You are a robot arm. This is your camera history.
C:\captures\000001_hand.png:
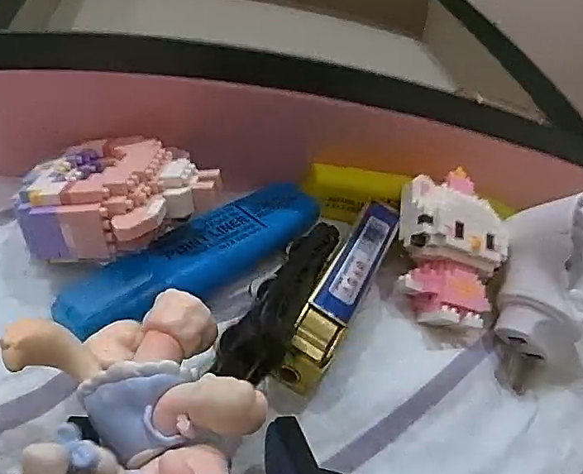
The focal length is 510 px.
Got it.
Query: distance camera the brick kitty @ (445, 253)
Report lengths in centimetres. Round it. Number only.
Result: 18
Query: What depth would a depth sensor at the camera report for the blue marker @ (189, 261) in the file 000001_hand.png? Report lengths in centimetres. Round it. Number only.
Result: 15
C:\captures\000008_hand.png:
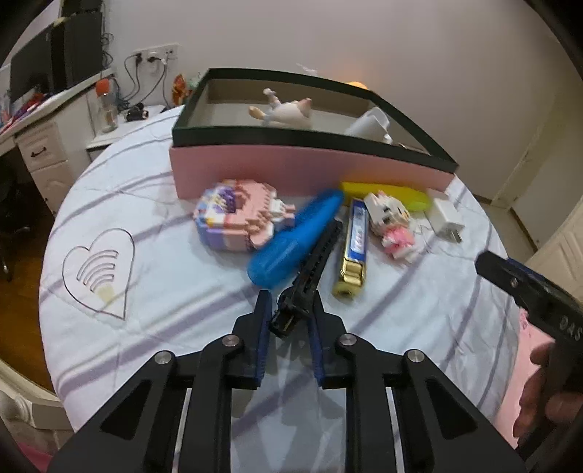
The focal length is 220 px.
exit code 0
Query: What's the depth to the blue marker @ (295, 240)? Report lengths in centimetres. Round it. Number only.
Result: 13
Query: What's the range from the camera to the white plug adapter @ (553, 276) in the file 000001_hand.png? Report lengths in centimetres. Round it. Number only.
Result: 17
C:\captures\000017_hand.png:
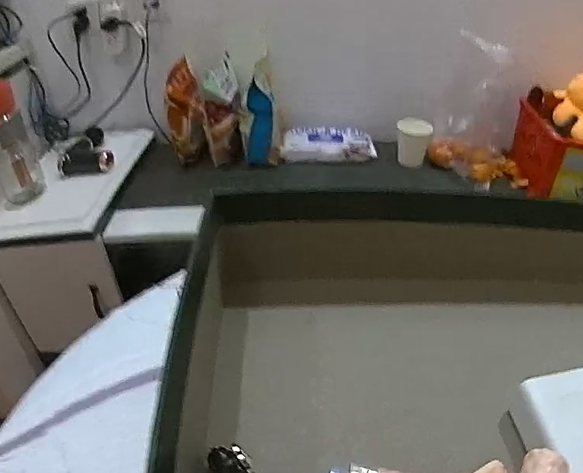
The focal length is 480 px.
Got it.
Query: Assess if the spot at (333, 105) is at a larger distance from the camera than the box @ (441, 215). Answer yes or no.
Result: yes
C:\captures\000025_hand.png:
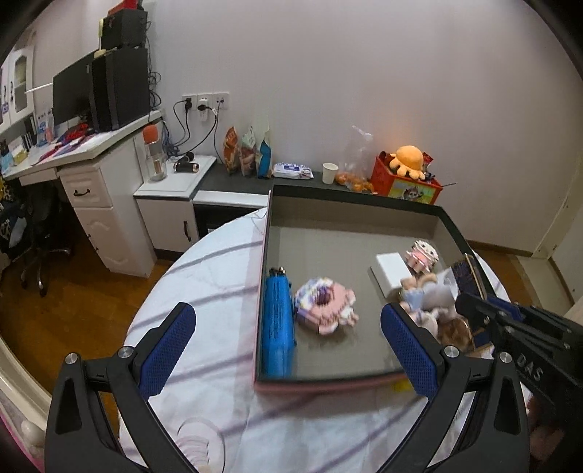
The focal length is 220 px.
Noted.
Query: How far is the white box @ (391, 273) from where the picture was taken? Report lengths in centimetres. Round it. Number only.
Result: 24
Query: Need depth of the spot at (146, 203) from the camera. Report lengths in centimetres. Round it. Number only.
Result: 86
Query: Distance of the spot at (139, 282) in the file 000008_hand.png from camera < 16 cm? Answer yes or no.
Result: yes
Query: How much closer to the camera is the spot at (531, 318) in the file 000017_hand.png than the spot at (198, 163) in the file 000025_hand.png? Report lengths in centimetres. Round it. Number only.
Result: 81
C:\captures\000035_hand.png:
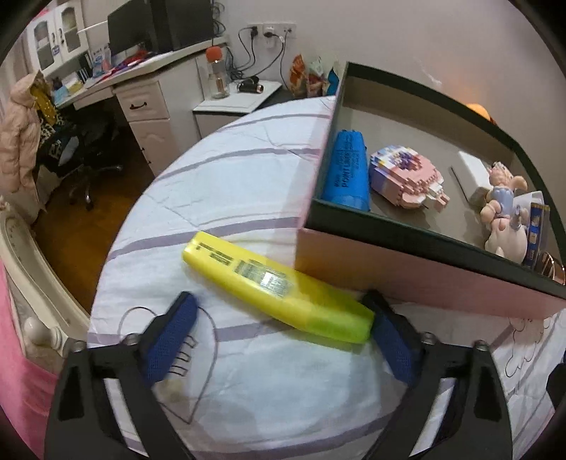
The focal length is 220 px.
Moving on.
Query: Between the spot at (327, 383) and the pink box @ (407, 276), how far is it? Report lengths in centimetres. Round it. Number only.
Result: 6
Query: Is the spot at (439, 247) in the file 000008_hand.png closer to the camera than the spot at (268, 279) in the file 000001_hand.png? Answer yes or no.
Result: no
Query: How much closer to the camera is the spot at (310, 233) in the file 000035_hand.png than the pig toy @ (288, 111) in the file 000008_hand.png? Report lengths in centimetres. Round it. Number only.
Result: 10
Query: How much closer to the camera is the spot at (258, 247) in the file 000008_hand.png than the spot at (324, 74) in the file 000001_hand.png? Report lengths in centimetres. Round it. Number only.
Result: 5
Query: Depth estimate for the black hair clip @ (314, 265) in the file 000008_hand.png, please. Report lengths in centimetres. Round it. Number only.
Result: 13
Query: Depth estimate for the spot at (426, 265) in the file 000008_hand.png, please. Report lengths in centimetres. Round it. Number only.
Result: 16
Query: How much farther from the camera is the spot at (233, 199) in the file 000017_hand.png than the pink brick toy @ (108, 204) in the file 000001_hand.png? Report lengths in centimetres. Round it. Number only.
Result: 9
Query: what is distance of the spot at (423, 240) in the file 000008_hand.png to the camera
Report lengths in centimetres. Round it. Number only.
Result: 18
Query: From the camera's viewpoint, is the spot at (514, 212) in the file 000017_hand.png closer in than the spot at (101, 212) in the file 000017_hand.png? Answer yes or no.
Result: yes
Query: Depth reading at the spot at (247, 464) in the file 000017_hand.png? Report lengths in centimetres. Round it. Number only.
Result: 16
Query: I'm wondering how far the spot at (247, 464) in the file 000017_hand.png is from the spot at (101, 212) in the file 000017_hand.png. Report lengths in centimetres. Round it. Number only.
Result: 78
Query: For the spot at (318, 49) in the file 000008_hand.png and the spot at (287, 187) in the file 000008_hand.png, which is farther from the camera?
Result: spot at (318, 49) in the file 000008_hand.png
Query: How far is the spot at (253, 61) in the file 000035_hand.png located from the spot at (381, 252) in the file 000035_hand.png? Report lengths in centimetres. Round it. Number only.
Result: 121
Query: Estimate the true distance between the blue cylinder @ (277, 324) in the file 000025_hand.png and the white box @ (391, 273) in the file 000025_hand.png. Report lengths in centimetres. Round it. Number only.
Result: 14
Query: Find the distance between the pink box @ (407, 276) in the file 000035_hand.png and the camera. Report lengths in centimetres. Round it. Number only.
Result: 8
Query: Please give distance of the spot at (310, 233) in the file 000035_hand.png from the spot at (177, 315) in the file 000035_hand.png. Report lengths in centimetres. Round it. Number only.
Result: 7
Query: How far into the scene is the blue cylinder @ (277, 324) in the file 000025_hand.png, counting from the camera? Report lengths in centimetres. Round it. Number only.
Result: 18
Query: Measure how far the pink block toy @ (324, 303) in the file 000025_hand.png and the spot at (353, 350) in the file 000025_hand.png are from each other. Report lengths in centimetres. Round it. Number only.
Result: 6
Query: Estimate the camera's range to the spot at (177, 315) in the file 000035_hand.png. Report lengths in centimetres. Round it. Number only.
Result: 9
